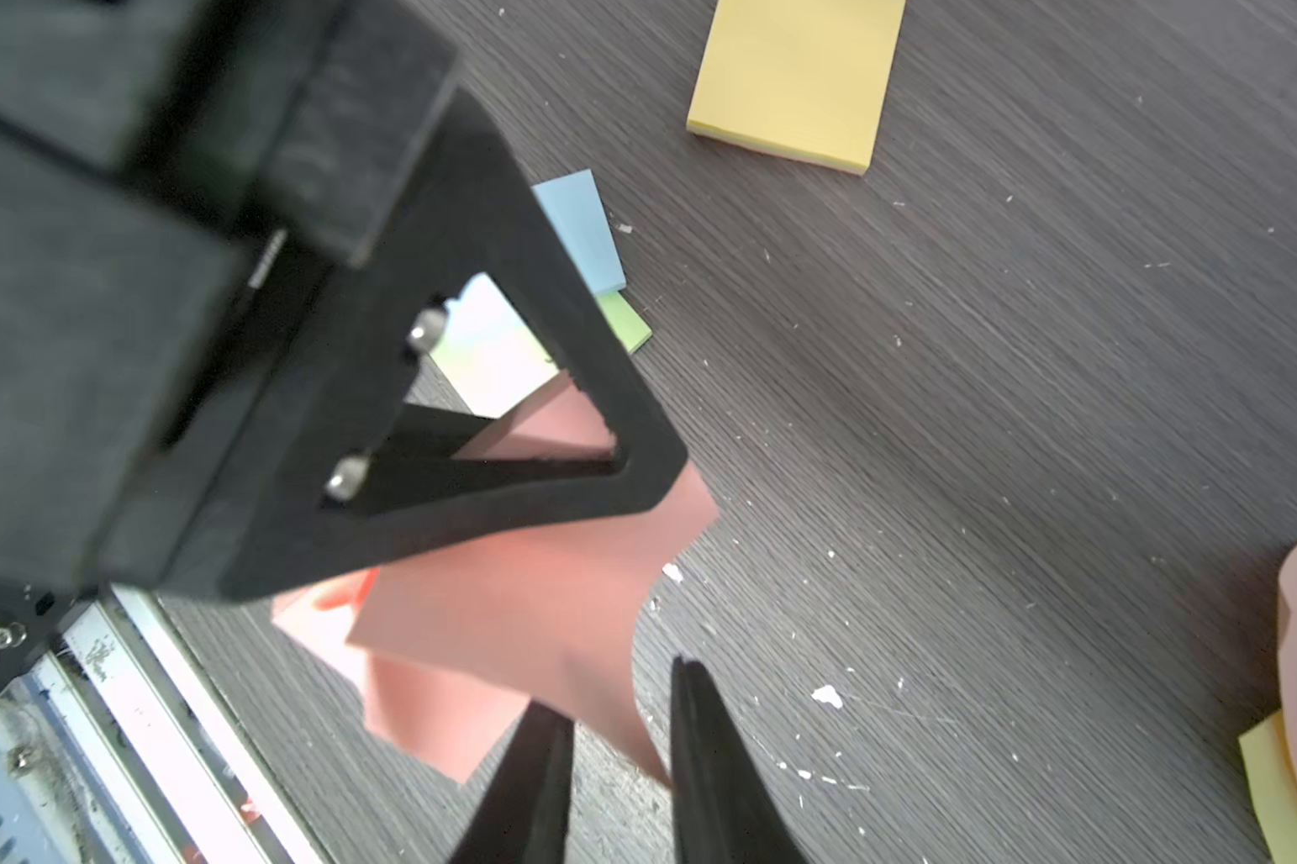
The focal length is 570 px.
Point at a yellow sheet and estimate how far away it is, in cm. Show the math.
Location: (793, 74)
Edges: (709, 34), (888, 79)
Apparent size = √((888 − 709)² + (79 − 34)²) = 185 px
Actual size ≈ 7.5 cm
Distance = focal length × actual size ÷ apparent size = 570 × 7.5 ÷ 185 = 23.1 cm
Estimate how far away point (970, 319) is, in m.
0.223
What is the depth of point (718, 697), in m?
0.082
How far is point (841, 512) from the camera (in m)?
0.220
